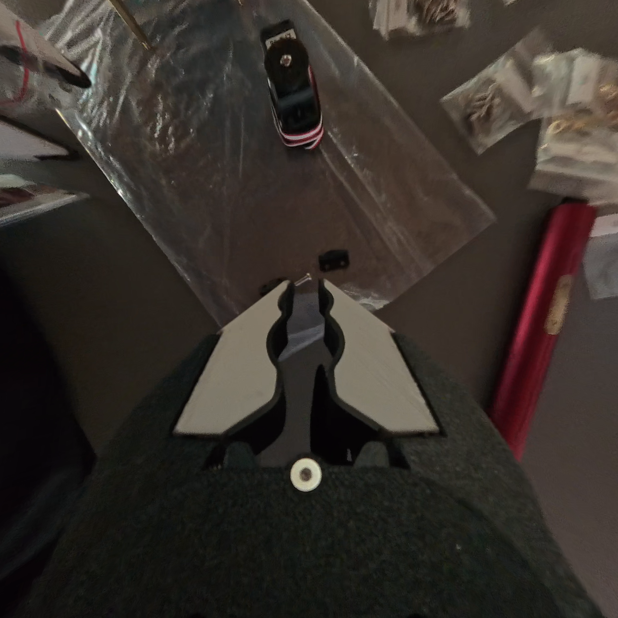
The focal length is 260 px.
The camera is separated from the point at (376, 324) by 10.0 cm.
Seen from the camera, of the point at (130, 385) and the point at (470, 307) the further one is the point at (130, 385).
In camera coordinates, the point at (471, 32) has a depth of 15.3 cm.
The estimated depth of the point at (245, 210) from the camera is 17.2 cm.
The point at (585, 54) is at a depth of 14.1 cm.
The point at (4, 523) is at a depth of 15.3 cm.
